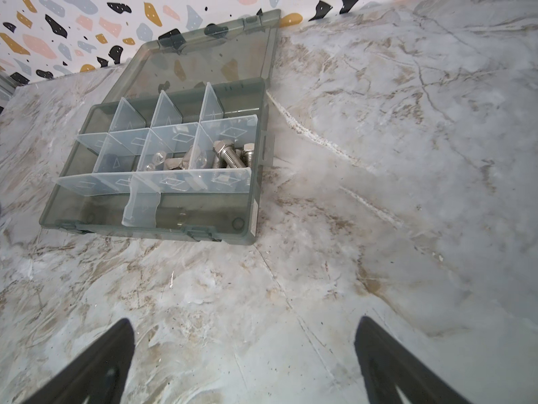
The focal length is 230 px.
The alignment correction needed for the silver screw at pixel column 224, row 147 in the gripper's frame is 27 mm to the left and 19 mm up.
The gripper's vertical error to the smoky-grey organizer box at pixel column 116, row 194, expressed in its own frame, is 60 mm down.
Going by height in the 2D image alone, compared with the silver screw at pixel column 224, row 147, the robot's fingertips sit lower.
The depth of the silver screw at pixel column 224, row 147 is 274 mm.
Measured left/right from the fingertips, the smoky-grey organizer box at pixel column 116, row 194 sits 200 mm to the left.
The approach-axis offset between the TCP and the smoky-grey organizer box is 252 mm.
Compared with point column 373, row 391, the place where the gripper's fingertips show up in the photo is higher.
